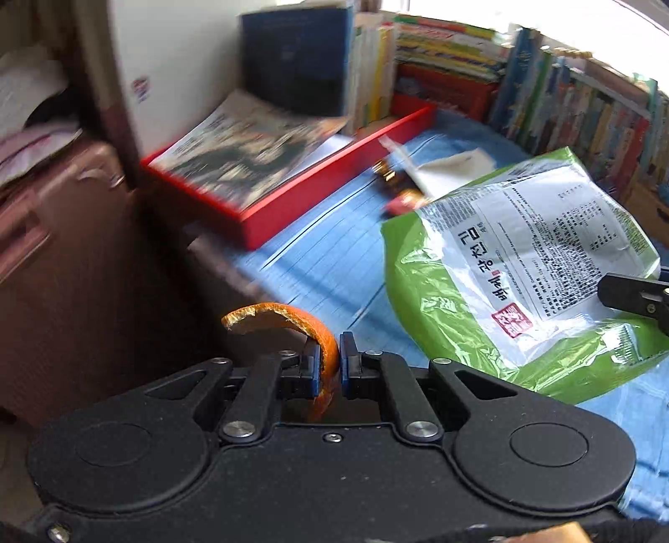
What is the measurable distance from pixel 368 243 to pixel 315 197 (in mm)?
91

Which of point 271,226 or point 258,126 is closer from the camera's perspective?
point 271,226

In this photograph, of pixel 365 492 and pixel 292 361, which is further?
pixel 292 361

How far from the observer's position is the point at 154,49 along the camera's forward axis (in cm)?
32.3

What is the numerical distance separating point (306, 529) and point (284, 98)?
1.752 feet

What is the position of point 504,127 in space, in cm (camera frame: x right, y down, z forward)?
(36.2, -28.9, 54.3)

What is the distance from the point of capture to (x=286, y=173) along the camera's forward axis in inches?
13.70

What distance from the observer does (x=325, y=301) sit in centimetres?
29.7

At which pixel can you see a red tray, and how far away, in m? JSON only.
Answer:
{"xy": [293, 201], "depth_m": 0.348}

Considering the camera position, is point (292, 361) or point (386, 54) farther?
point (386, 54)

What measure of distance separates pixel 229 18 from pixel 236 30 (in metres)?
0.028

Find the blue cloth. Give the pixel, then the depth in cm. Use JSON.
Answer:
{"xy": [326, 259], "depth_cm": 33.0}

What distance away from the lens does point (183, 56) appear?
0.366 meters

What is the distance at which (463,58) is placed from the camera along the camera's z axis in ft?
1.606

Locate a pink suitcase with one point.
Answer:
[63, 272]

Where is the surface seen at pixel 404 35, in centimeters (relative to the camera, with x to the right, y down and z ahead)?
(15.4, -49.7, 53.3)

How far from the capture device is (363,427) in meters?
0.061

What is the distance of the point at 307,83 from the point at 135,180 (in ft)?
1.081

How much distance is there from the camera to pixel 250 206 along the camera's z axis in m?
0.317

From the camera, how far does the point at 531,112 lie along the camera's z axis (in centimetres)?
50.1
